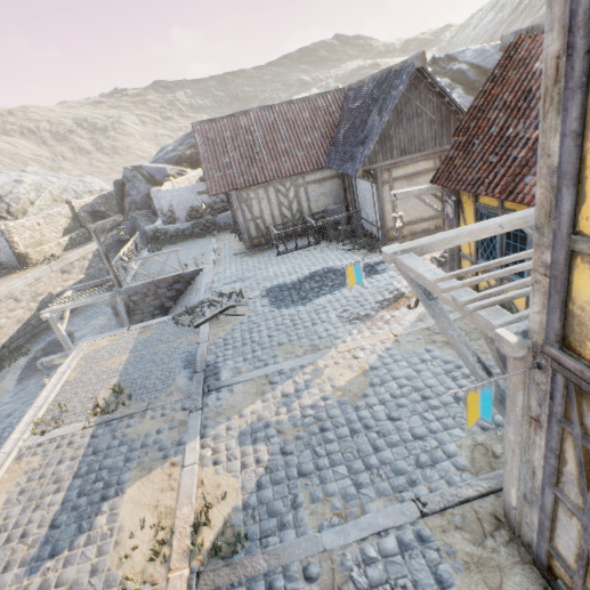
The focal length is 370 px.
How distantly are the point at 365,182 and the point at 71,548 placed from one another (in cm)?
1358

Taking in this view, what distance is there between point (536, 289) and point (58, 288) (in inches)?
1099

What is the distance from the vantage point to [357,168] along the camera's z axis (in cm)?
1253

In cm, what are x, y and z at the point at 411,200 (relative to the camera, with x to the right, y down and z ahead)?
(437, -357, 1361)

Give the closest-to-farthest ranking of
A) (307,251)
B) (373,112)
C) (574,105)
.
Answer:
1. (574,105)
2. (373,112)
3. (307,251)

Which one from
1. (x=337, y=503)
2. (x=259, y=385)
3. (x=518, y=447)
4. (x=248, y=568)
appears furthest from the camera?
(x=259, y=385)

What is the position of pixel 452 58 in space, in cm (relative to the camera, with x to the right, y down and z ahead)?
(1246, -1871, 2846)

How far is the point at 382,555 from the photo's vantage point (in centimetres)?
469

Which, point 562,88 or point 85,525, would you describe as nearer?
point 562,88

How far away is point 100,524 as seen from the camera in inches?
236

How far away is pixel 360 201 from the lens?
15.8 m

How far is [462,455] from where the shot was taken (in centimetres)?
564

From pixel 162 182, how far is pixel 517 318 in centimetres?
3148

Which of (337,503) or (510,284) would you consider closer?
(510,284)

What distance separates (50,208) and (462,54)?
36.8 meters

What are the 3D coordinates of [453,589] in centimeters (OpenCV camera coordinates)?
(181, 335, 421)

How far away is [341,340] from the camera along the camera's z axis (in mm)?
9123

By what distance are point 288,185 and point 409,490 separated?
45.6ft

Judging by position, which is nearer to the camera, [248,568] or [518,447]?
[518,447]

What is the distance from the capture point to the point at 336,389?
299 inches

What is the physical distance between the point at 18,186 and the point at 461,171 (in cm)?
3883

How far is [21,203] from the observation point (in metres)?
31.5

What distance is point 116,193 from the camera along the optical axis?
107ft
